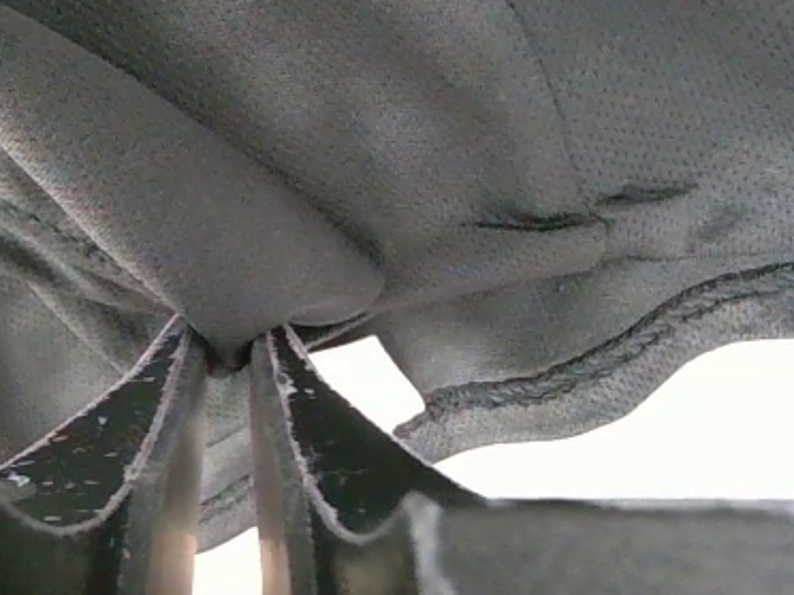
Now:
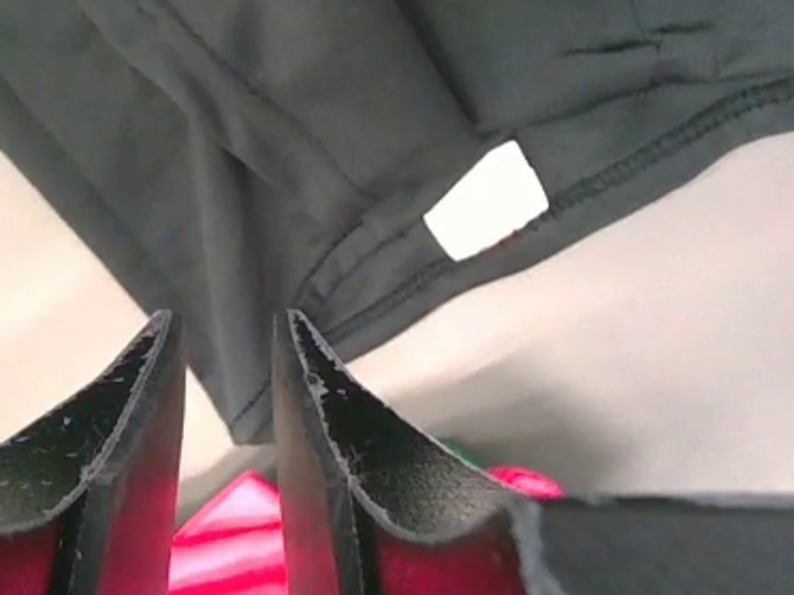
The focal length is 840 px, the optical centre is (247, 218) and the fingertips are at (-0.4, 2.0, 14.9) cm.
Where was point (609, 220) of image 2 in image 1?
[510, 439]
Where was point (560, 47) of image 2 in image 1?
[461, 216]
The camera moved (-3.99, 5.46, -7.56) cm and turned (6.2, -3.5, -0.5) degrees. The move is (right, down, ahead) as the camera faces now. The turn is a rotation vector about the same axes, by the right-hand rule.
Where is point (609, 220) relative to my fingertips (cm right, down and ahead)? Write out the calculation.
Same point in image 1: (510, 439)
Lens distortion: small
Without the rotation = (510, 439) rotated by (-6.2, 3.5, 0.5) degrees = (576, 548)
Shift in y = 548 - 220 = 328 px
Pixels from centre = 548 - 218 = 330 px
Depth = (focal length × move down - pixels from centre × move ahead) / shift = (840 × 5.46 - 330 × (-7.56)) / 328 = (4586.4 - (-2494.8)) / 328 = 7081.2 / 328 = 21.6 cm
Right of the camera = (x - centre x) × depth / focal length = (609 - 247) × 21.6 / 840 = 9.3 cm
Down from the camera = (y - centre y) × depth / focal length = (220 - 218) × 21.6 / 840 = 0.1 cm
Offset = (right, down, depth) - fingertips = (9.3, 0.1, 21.6) - (-0.4, 2.0, 14.9) = (9.7, -1.9, 6.7) cm
Between the fingers? no
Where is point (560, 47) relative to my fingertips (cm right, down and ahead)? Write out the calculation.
Same point in image 1: (461, 216)
Lens distortion: small
Without the rotation = (461, 216) rotated by (-6.2, 3.5, 0.5) degrees = (518, 310)
Shift in y = 310 - 47 = 263 px
Pixels from centre = 310 - 218 = 92 px
Depth = (focal length × move down - pixels from centre × move ahead) / shift = (840 × 5.46 - 92 × (-7.56)) / 263 = (4586.4 - (-695.52)) / 263 = 5281.92 / 263 = 20.1 cm
Right of the camera = (x - centre x) × depth / focal length = (560 - 247) × 20.1 / 840 = 7.5 cm
Down from the camera = (y - centre y) × depth / focal length = (47 - 218) × 20.1 / 840 = -4.1 cm
Offset = (right, down, depth) - fingertips = (7.5, -4.1, 20.1) - (-0.4, 2.0, 14.9) = (7.9, -6.1, 5.2) cm
Between the fingers? no
